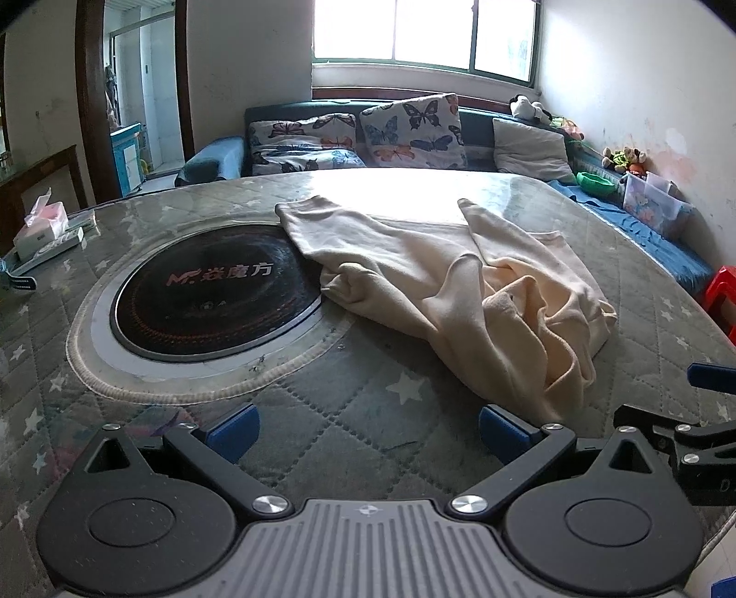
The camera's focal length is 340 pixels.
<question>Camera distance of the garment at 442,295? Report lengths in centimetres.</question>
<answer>approx. 22.7 cm</answer>
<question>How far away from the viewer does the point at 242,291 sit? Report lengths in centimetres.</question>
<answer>approx. 28.9 cm</answer>
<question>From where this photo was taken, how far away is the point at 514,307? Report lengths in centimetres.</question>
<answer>approx. 19.2 cm</answer>
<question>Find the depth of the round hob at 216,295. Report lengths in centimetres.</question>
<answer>approx. 28.4 cm</answer>
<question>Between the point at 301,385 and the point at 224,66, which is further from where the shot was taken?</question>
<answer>the point at 224,66</answer>
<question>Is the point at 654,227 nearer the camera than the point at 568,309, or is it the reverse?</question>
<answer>the point at 568,309</answer>
